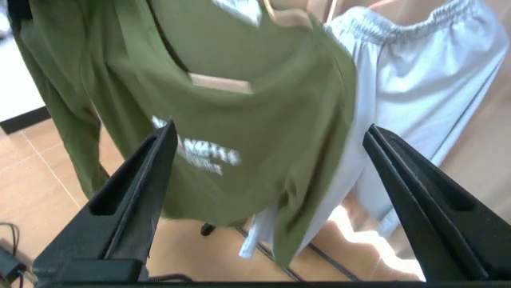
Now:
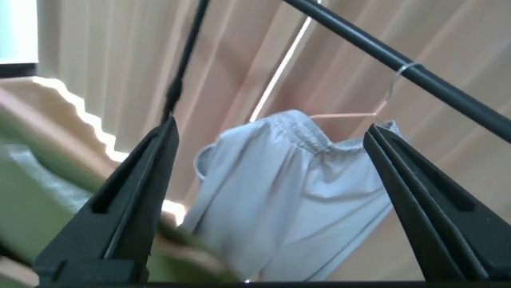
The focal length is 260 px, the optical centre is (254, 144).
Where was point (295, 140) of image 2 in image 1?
[358, 35]
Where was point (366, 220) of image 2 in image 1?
[457, 112]
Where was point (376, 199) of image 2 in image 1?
[466, 84]
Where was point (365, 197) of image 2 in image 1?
[450, 84]
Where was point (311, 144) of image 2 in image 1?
[375, 34]
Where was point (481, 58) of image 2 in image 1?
out of view
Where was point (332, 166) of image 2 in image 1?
[403, 55]
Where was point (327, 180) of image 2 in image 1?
[401, 73]
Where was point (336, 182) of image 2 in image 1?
[411, 73]
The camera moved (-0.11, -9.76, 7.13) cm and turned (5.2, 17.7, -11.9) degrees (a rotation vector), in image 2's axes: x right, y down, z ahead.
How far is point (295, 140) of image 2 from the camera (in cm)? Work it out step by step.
In image 1: (358, 35)
Lens distortion: small
With the camera's turn undone = (358, 35) rotated by (-5.2, -17.7, 11.9) degrees = (287, 82)
Disparity in y = 82 - 140 = -58 px
Pixels from centre = 82 - 144 = -62 px
Depth = (focal length * move down - pixels from centre * move ahead) / disparity = (260 * (-9.76) - (-62) * 7.13) / (-58) = (-2537.6 - (-442.06)) / (-58) = -2095.54 / (-58) = 36.1 cm
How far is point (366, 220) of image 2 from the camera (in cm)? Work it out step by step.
In image 1: (457, 112)
Lens distortion: small
With the camera's turn undone = (457, 112) rotated by (-5.2, -17.7, 11.9) degrees = (350, 167)
Disparity in y = 167 - 220 = -53 px
Pixels from centre = 167 - 144 = 23 px
Depth = (focal length * move down - pixels from centre * move ahead) / disparity = (260 * (-9.76) - 23 * 7.13) / (-53) = (-2537.6 - 163.99) / (-53) = -2701.59 / (-53) = 51.0 cm
